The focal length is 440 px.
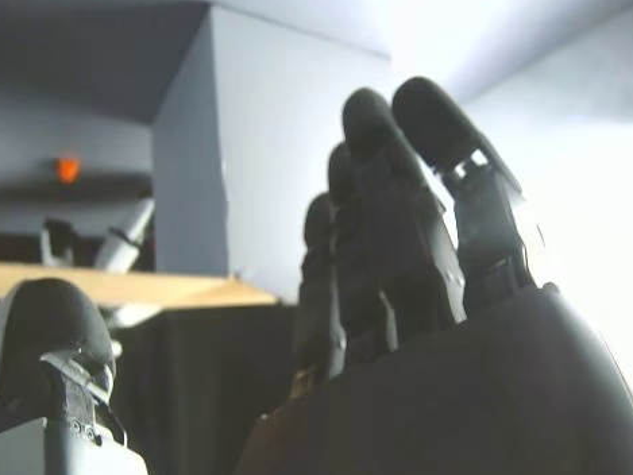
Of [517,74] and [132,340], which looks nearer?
[517,74]

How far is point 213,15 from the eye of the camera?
0.28m

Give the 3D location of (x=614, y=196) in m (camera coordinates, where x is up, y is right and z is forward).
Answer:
(0.028, 0.205, 0.300)

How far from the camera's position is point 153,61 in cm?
33.7

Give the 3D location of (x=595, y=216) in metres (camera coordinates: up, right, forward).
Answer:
(0.015, 0.199, 0.311)

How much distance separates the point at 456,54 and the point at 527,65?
6.8 cm

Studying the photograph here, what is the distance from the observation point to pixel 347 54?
0.33 meters

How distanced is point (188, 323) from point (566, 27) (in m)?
0.83

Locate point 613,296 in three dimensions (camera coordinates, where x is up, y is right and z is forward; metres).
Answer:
(-0.040, 0.205, 0.294)

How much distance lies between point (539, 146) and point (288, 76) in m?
0.21

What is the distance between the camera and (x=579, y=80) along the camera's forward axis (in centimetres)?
33.4

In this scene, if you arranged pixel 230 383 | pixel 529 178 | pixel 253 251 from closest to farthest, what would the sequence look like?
1. pixel 253 251
2. pixel 529 178
3. pixel 230 383

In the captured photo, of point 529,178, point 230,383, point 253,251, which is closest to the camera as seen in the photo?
point 253,251

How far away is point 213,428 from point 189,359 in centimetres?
14.9

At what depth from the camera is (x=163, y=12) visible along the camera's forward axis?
0.955 ft

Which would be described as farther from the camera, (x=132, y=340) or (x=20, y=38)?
(x=132, y=340)

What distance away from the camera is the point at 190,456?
0.85m

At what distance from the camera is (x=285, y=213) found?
274 millimetres

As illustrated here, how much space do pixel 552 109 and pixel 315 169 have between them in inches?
7.99

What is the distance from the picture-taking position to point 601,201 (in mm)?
308

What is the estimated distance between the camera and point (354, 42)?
1.098 ft

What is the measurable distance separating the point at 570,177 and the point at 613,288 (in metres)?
0.09

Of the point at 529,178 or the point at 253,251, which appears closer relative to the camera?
the point at 253,251
